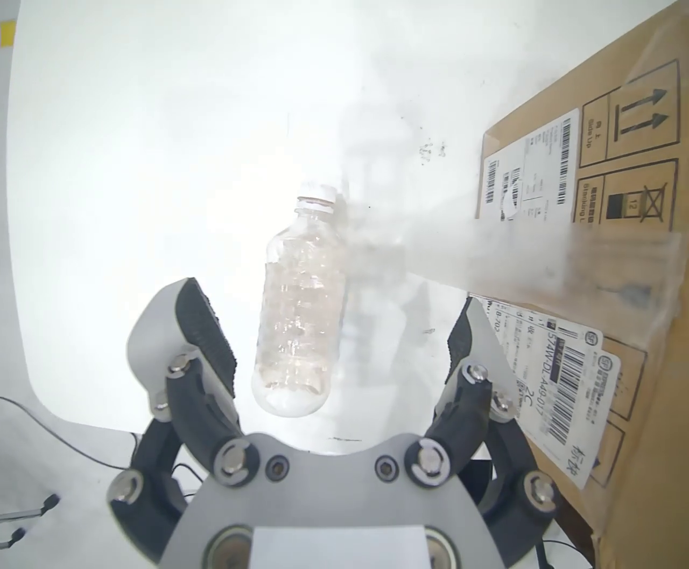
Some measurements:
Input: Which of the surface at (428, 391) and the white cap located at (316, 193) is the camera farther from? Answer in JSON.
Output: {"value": "surface at (428, 391)"}
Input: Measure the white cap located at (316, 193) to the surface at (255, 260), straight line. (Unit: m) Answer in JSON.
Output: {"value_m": 0.084}
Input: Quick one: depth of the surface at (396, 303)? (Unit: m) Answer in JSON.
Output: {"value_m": 0.251}
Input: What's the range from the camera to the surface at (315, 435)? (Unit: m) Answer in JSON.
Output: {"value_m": 0.279}
